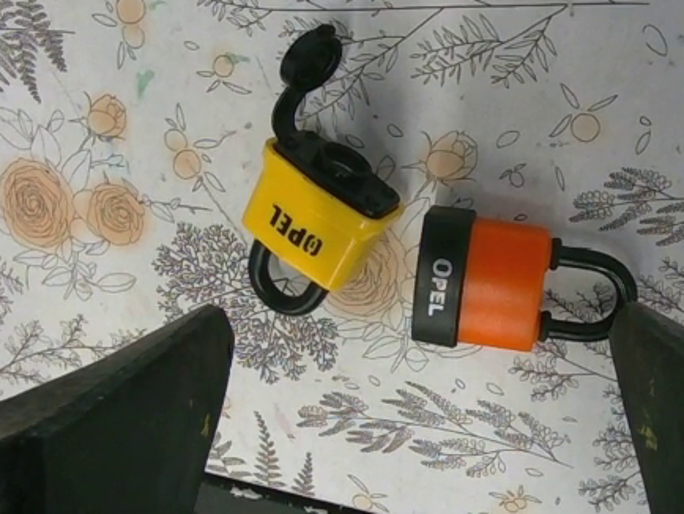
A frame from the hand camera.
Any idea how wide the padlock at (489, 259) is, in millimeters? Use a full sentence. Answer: The width across the padlock at (489, 259) works out to 42 mm.
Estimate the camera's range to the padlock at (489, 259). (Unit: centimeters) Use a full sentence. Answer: In this image, the depth of the padlock at (489, 259) is roughly 21.9 cm.
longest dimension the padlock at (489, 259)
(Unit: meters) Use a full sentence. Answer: At its longest, the padlock at (489, 259) measures roughly 0.071 m.
